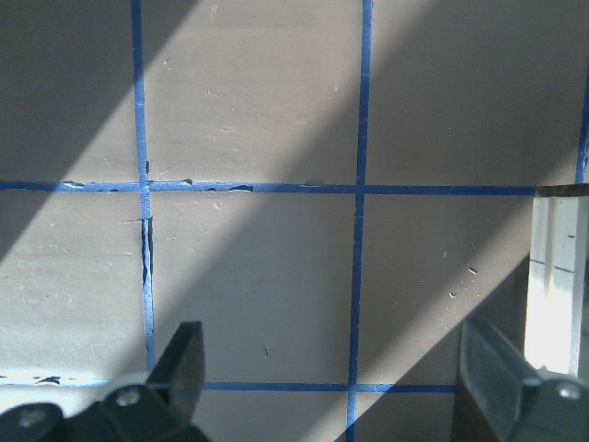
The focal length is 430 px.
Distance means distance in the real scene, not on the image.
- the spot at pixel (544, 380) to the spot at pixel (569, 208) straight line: 27 cm
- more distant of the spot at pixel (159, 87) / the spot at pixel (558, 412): The spot at pixel (159, 87)
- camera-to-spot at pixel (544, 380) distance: 10 cm
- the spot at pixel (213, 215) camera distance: 47 cm
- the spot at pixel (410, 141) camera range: 46 cm
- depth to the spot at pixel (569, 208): 32 cm
